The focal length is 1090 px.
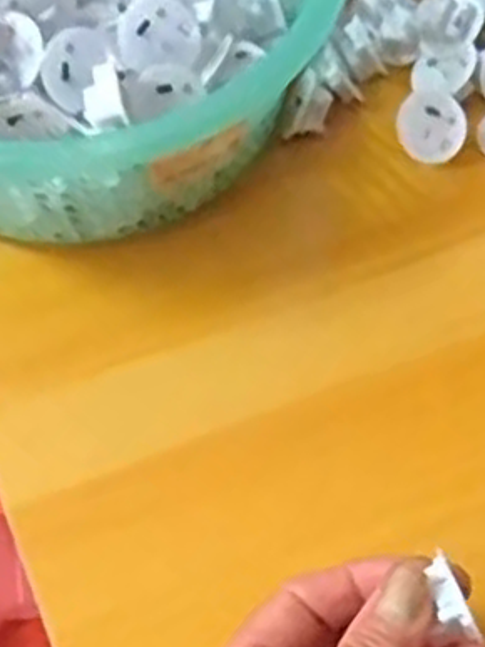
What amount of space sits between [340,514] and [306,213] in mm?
154

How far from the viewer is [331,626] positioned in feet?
1.137

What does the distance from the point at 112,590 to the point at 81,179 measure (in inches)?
6.46

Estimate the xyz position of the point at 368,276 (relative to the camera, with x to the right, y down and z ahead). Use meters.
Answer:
(0.056, -0.020, 0.493)

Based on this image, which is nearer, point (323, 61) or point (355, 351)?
point (355, 351)

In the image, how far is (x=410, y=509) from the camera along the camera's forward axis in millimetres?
424

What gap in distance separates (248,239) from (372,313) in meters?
0.067

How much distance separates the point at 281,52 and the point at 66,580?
0.238 m

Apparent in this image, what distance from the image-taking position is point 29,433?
1.458ft

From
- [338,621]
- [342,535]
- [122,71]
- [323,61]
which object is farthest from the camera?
[323,61]

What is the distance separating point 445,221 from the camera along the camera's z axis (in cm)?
51.1

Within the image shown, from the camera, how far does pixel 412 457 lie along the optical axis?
43.8 centimetres

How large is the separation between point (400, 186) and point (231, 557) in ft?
0.670

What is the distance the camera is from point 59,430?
0.445 meters

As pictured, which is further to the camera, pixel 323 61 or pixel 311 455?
pixel 323 61

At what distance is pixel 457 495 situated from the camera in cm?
42.8

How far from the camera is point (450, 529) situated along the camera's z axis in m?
0.419

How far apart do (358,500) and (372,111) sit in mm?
212

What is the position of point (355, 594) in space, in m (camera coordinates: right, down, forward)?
(0.037, 0.087, 0.345)

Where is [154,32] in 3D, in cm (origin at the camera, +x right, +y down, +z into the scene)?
(-3.5, -11.5, 46.3)

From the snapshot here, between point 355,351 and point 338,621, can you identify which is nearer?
point 338,621

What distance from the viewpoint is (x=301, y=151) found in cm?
53.3

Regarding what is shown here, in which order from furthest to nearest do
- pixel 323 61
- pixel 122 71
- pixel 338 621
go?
1. pixel 323 61
2. pixel 122 71
3. pixel 338 621
